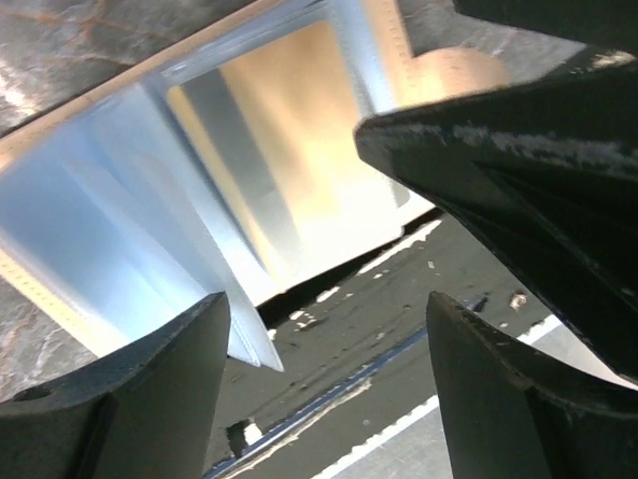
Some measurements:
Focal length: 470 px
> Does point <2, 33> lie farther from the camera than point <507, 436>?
Yes
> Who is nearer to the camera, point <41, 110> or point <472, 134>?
Point <472, 134>
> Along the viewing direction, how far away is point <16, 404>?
67 mm
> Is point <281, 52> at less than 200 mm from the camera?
Yes
